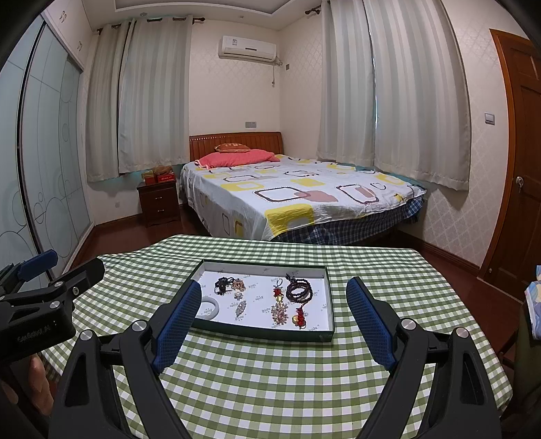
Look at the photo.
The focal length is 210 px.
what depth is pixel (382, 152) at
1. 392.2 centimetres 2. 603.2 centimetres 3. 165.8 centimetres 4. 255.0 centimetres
3. 165.8 centimetres
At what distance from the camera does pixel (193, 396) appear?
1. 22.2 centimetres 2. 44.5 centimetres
1. 22.2 centimetres
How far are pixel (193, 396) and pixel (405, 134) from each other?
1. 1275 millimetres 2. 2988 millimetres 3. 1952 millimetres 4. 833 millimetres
3. 1952 millimetres
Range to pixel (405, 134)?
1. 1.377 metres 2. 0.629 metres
1. 1.377 metres
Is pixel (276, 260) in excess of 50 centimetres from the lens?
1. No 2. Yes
2. Yes
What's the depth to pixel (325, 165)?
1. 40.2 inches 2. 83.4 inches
2. 83.4 inches
